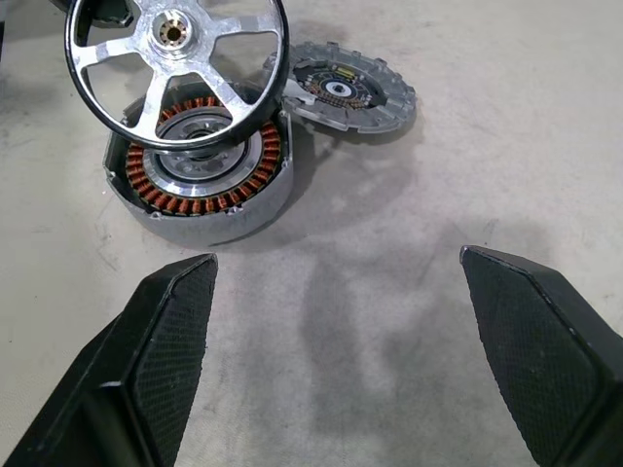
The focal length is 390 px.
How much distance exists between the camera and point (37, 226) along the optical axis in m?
0.185

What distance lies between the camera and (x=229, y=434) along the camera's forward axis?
14.3 centimetres

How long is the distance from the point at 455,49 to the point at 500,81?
0.038m

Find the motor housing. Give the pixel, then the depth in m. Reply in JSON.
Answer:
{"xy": [200, 185], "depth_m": 0.166}

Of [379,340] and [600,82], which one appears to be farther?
[600,82]

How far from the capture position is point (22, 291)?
169 mm

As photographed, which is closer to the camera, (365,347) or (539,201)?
(365,347)

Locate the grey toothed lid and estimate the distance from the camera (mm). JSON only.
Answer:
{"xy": [347, 88], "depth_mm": 211}

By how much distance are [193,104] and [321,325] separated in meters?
0.119

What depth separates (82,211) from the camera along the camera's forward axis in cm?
18.9

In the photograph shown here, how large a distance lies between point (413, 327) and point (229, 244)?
3.53 inches

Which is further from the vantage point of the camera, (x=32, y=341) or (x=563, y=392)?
(x=32, y=341)

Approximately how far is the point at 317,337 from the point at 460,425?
6.4cm

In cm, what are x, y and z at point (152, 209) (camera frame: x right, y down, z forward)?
(-6.5, -1.0, 16.5)

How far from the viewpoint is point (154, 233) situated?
0.577 feet

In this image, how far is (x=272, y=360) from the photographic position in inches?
6.12

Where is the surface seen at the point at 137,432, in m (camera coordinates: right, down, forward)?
(-0.027, 0.032, 0.061)

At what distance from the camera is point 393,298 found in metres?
0.169

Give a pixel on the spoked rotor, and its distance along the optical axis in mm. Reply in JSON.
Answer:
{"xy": [174, 58], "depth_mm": 144}

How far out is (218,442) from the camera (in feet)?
0.466
